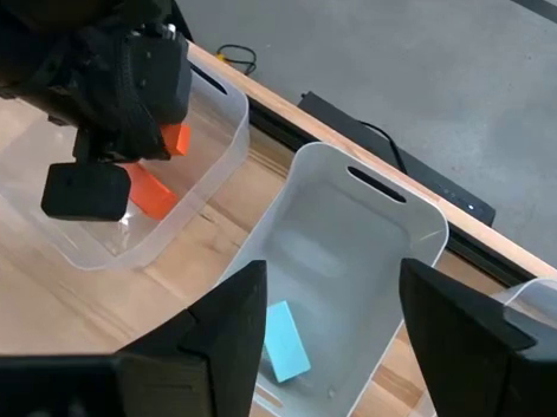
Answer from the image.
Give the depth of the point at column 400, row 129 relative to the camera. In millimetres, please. 1348 millimetres
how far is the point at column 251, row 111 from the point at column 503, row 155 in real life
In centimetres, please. 120.3 centimetres
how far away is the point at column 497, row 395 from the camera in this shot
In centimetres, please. 5.9 centimetres
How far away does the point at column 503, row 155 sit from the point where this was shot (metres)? 1.291 metres
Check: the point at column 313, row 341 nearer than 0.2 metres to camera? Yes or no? no
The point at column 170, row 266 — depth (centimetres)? 38.3 centimetres
